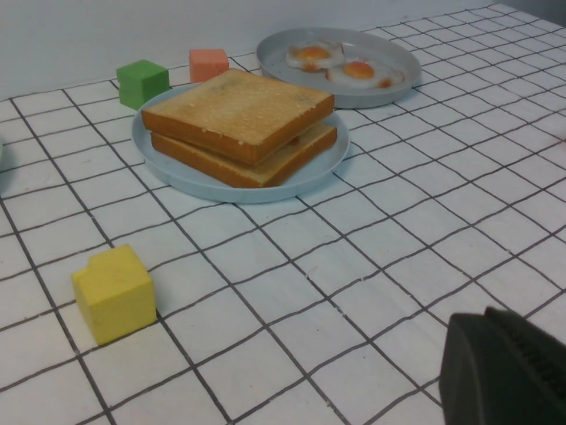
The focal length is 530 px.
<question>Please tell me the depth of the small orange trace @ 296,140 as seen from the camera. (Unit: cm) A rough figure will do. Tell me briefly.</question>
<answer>The distance from the camera to the small orange trace @ 296,140 is 46cm.</answer>
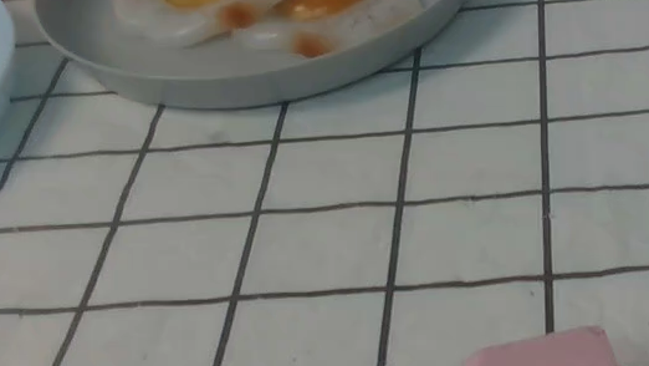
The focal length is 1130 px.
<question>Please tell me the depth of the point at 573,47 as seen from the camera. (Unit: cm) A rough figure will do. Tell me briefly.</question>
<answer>The distance from the camera to the point at 573,47 is 42cm.</answer>
